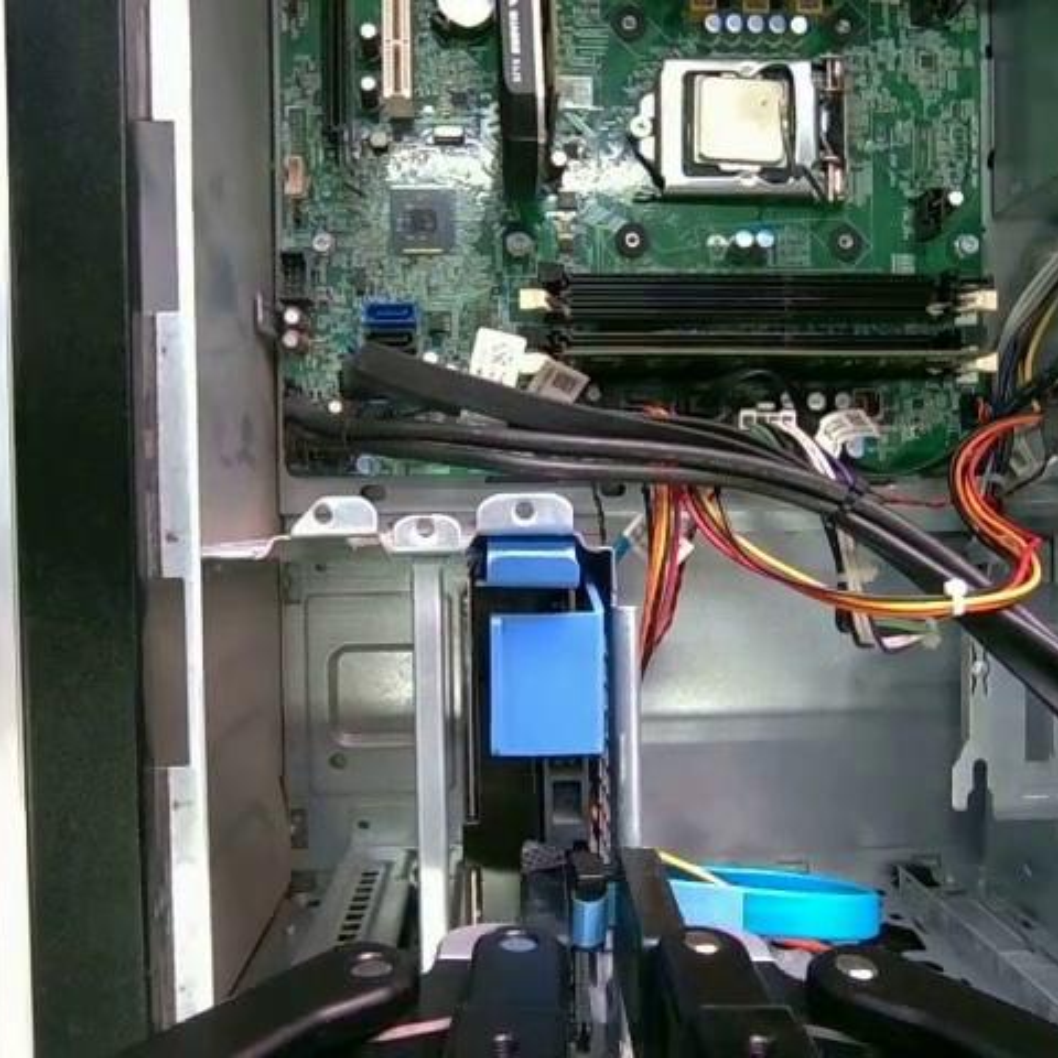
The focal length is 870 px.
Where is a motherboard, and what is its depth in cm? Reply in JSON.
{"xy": [448, 223], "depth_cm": 29.8}
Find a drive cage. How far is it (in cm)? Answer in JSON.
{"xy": [547, 684], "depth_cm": 16.0}
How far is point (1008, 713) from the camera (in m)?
0.267
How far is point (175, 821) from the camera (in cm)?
14.8
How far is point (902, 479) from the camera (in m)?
0.306
